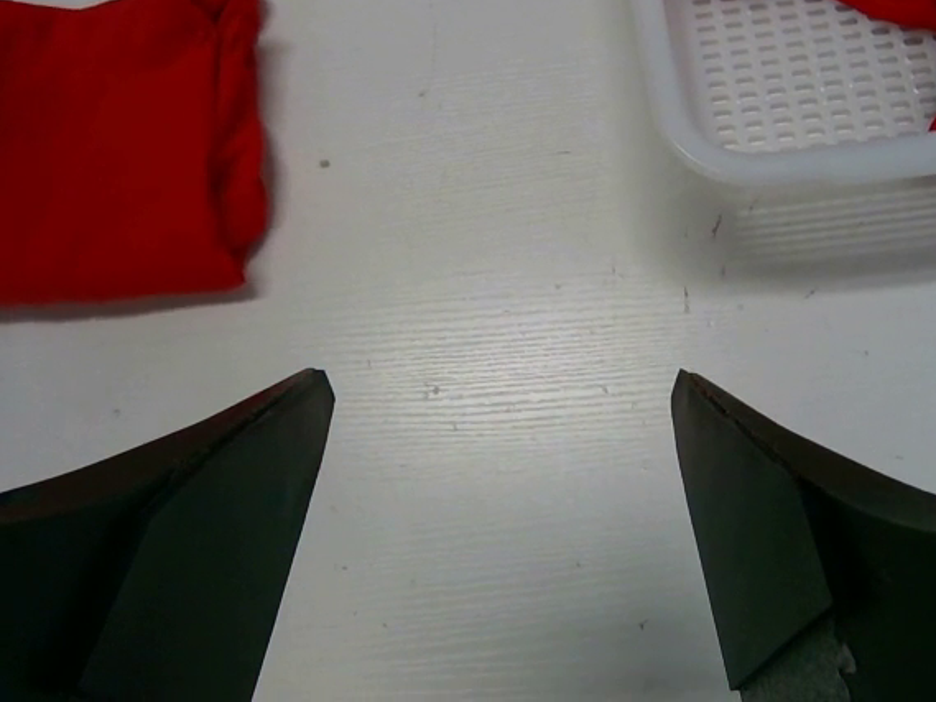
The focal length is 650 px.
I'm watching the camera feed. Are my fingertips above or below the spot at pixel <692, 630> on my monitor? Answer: above
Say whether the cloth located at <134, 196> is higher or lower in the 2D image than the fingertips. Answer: higher
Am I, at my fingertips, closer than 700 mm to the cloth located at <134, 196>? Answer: yes
